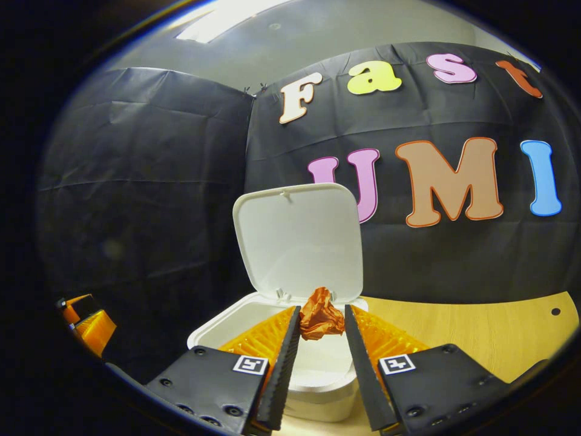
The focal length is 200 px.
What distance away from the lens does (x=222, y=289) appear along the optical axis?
950mm

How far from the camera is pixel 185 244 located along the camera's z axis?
0.892 m

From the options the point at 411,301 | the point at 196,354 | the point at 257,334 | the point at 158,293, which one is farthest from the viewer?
the point at 158,293

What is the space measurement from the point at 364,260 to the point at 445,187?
427 millimetres

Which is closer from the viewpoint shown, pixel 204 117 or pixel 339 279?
pixel 339 279

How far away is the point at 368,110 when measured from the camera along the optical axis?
2.080 feet

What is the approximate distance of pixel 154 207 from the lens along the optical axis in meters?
0.870

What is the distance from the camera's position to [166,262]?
33.91 inches

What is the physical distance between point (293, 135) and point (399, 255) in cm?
74.8

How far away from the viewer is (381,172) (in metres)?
0.630

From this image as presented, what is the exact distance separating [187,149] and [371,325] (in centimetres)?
109.3

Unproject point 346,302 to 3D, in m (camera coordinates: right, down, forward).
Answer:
(0.080, 0.139, 0.258)

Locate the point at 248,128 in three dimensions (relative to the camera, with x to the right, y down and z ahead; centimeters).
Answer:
(-28.1, -64.4, 112.4)

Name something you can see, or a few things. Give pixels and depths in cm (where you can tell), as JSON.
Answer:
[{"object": "open bin", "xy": [325, 369]}, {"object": "paper", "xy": [321, 319], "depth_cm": 12.6}]

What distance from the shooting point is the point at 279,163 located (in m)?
0.943

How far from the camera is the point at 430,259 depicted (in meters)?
0.537

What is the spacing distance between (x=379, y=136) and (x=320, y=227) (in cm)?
57.7

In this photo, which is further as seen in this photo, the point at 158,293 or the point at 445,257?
the point at 158,293
